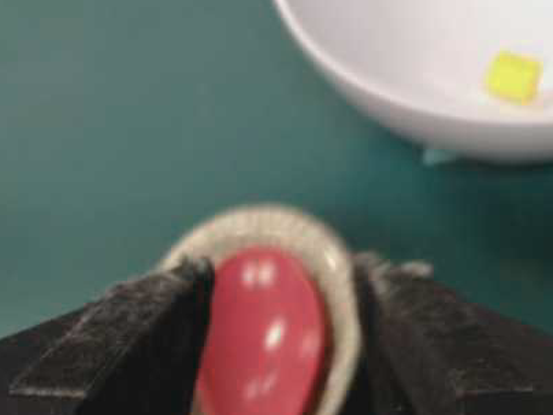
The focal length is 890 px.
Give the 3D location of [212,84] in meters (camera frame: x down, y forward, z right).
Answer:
(-0.047, 0.346, -0.024)

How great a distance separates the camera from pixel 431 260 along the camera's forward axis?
0.28 meters

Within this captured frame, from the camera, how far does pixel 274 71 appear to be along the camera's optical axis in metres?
0.34

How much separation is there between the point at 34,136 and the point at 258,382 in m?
0.16

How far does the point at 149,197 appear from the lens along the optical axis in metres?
0.32

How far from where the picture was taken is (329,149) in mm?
317

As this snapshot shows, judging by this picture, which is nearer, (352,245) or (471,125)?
(471,125)

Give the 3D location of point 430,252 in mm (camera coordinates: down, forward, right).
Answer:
(14, 284, 49)

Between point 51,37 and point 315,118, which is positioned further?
point 51,37

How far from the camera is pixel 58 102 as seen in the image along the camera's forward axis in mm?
353

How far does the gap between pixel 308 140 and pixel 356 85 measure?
0.09 m

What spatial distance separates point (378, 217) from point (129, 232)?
0.09 meters

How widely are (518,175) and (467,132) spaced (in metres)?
0.07

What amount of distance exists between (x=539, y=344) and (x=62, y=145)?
0.856 feet

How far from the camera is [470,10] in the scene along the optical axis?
325 mm

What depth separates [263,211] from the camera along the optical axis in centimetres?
26.9

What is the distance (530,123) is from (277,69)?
143 millimetres

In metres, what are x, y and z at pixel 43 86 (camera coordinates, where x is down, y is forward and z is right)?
(-0.048, 0.360, -0.093)

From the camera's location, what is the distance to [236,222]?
26.7cm

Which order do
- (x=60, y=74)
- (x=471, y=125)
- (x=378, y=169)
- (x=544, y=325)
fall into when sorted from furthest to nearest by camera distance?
1. (x=60, y=74)
2. (x=378, y=169)
3. (x=544, y=325)
4. (x=471, y=125)

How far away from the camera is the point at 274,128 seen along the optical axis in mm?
327

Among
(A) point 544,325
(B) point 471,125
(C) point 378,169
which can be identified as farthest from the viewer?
(C) point 378,169
